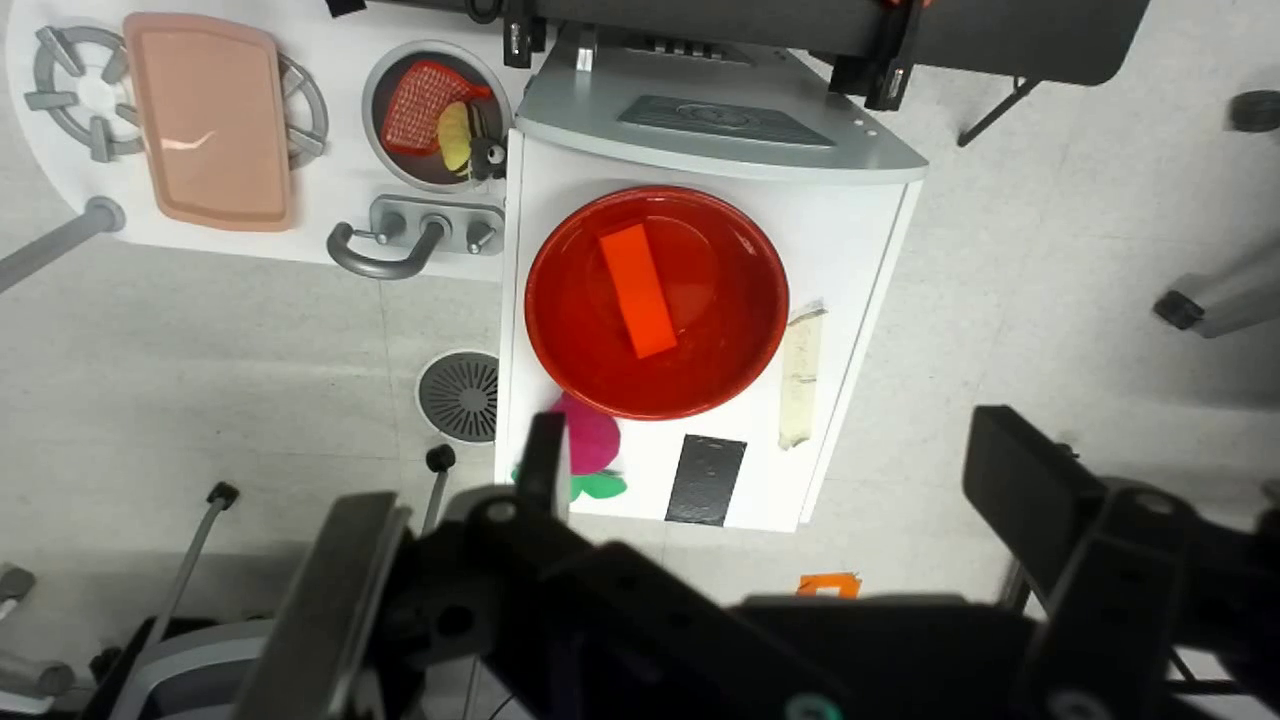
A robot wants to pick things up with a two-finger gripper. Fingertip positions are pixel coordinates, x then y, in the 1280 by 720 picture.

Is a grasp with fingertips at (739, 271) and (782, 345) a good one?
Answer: No

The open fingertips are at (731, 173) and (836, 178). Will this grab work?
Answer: No

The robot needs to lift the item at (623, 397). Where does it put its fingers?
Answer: [[598, 282], [678, 279]]

